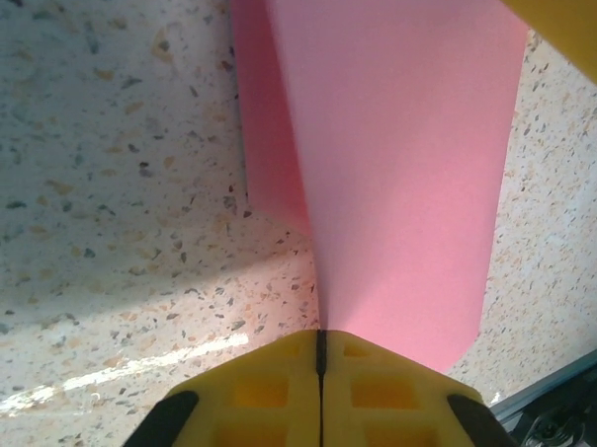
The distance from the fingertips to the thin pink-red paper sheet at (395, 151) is 6 cm.
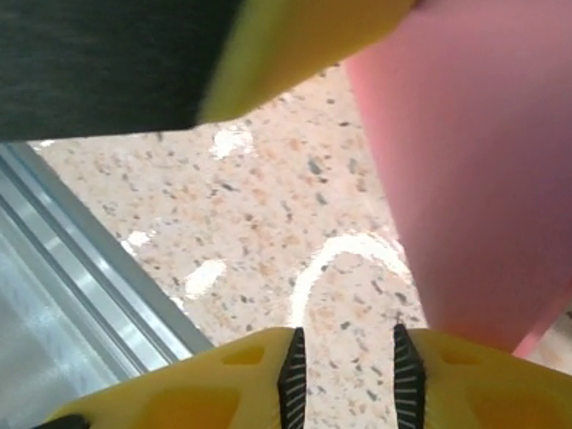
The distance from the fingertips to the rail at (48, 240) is 20 cm.
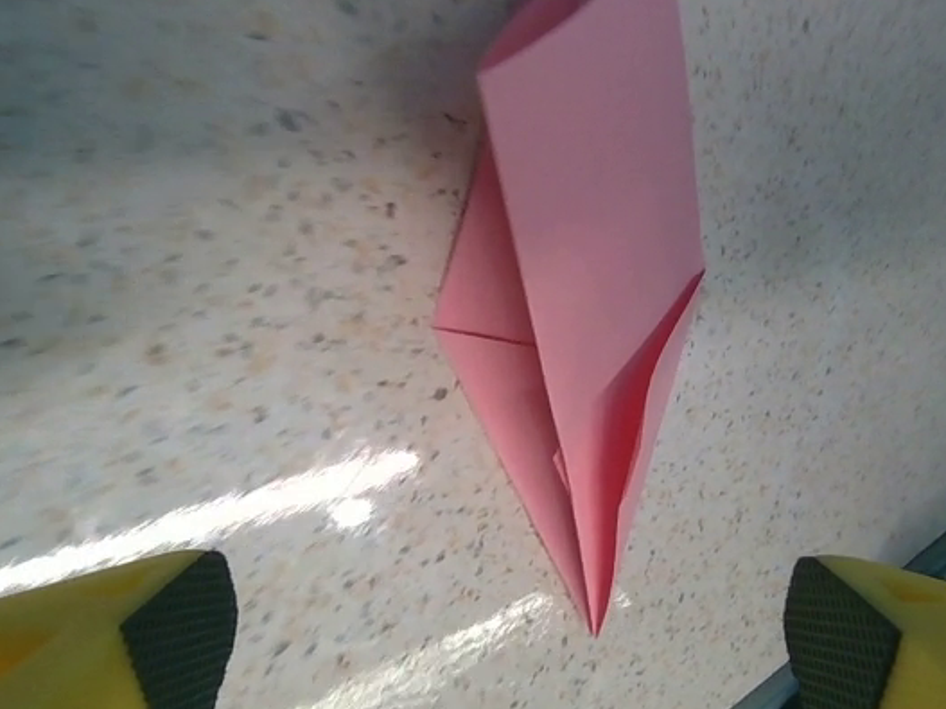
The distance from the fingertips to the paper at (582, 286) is 9 cm.
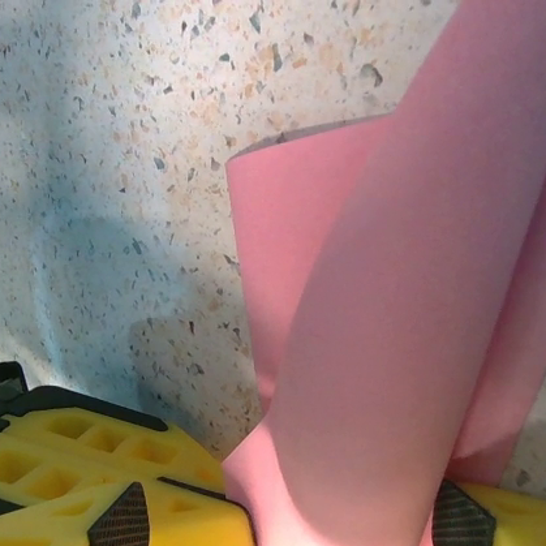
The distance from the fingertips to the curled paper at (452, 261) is 5 cm.
